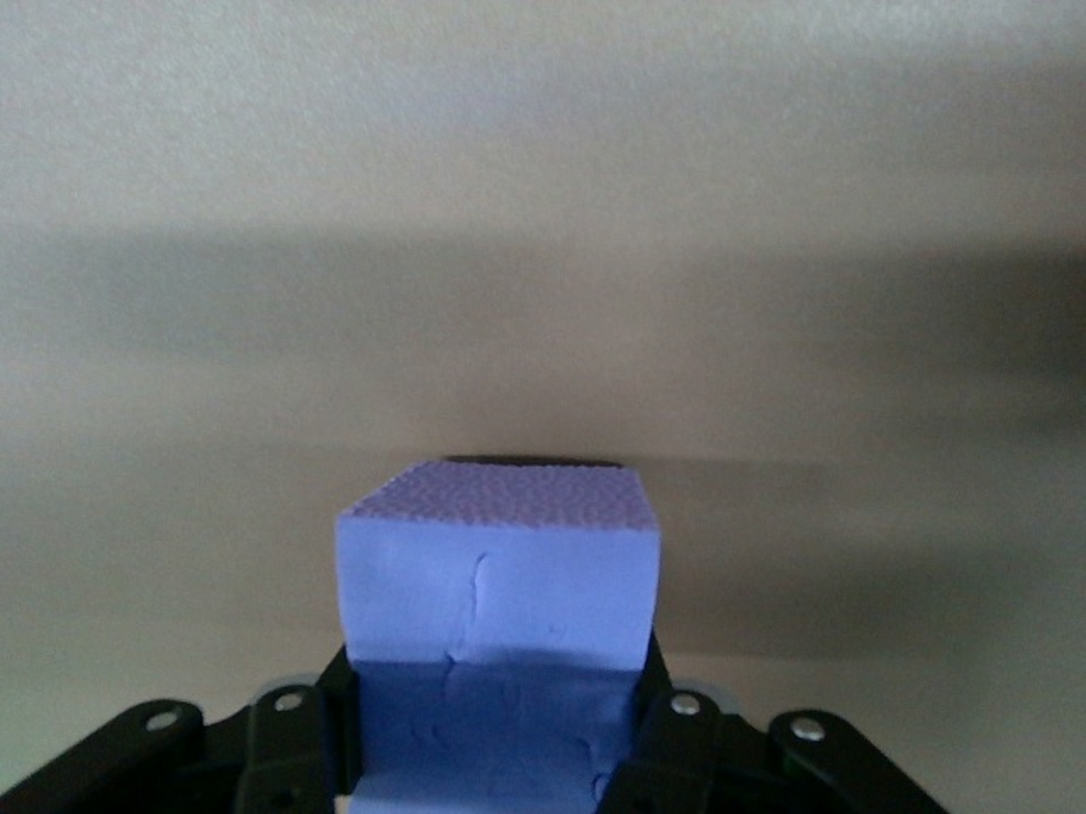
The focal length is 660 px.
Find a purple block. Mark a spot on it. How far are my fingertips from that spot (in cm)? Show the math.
Where the fingertips would meet: pixel (507, 662), depth ≈ 16.4 cm
Purple block: pixel (499, 584), depth ≈ 12.3 cm
Ahead = object depth − fingertip depth = 12.3 − 16.4 = -4.1 cm
Right of the fingertips ≈ 0.1 cm
Down from the fingertips ≈ -3.0 cm
Distance = √(ahead² + right² + down²) = √((-4.1)² + 0.1² + (-3.0)²) = 5.1 cm
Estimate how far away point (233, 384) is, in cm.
17.8
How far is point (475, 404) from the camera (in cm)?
17.4
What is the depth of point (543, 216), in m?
0.155
